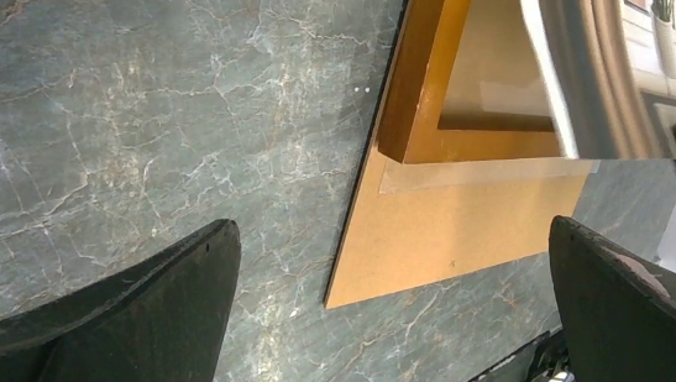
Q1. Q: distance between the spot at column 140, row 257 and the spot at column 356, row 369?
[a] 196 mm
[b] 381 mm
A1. [a] 196 mm

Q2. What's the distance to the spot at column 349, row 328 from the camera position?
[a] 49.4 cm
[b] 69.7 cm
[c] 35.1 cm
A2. [c] 35.1 cm

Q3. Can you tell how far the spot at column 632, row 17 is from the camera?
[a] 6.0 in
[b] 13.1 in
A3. [b] 13.1 in

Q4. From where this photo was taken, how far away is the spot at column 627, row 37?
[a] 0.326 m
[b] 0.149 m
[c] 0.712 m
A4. [a] 0.326 m

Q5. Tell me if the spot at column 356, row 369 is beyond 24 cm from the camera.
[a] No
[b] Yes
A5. [b] Yes

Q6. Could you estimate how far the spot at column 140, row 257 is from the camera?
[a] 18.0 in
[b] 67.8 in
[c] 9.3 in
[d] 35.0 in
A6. [c] 9.3 in

